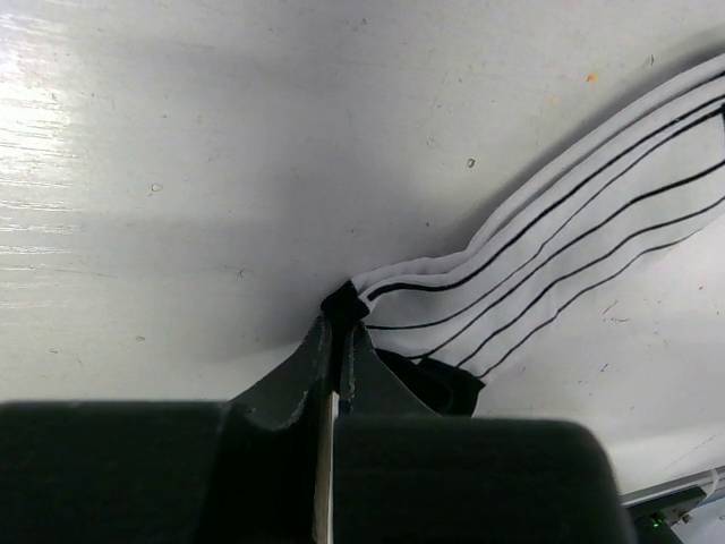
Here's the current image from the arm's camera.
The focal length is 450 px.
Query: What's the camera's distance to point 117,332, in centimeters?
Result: It's about 12.3 centimeters away.
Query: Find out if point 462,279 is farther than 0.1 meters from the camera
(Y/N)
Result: Y.
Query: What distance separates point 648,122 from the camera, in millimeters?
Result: Depth: 140 millimeters.
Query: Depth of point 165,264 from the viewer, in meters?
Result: Somewhere near 0.116 meters.
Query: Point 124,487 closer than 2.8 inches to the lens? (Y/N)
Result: Y.
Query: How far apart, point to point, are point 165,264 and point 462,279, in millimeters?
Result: Close to 95 millimeters.
